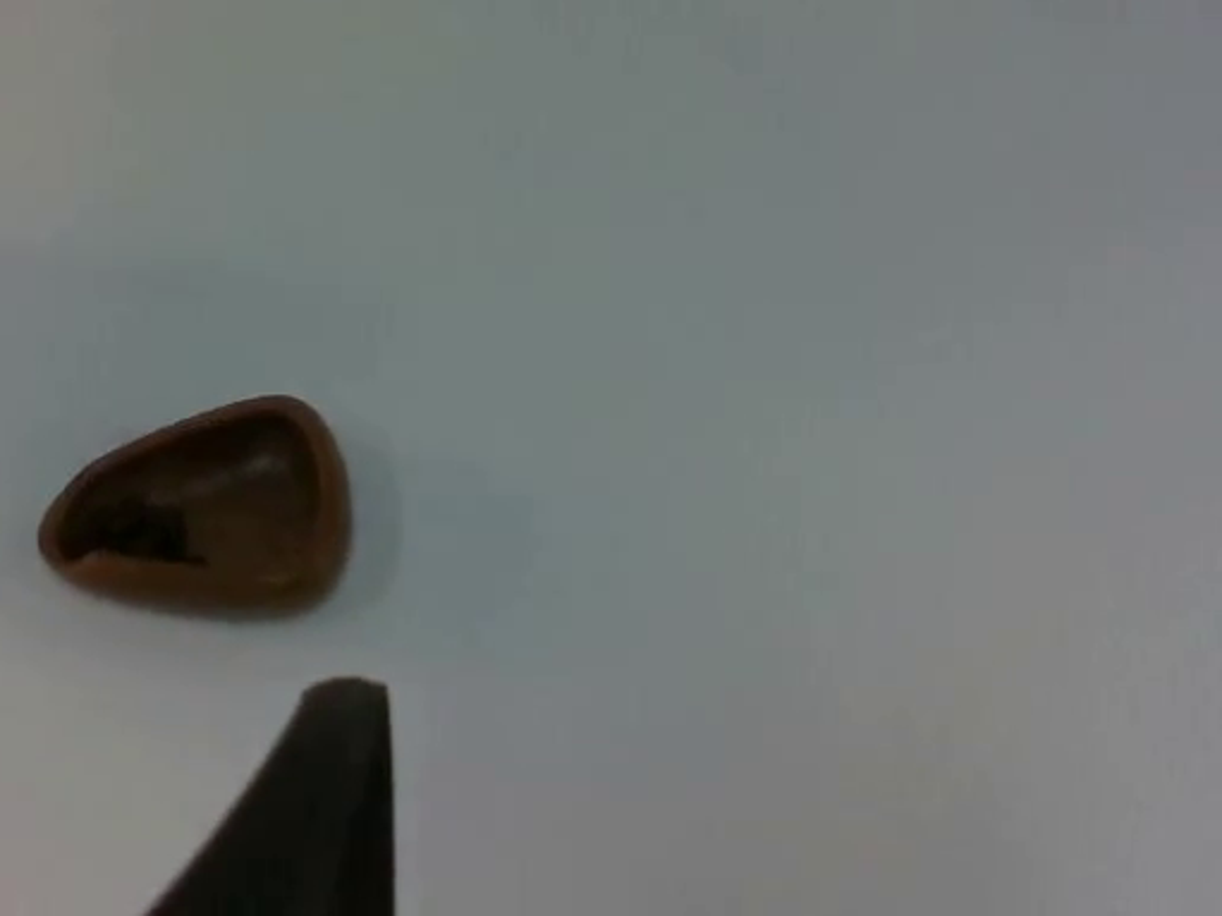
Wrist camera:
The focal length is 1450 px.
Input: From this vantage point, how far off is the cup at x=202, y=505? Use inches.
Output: 18.4
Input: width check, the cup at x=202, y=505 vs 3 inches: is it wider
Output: yes
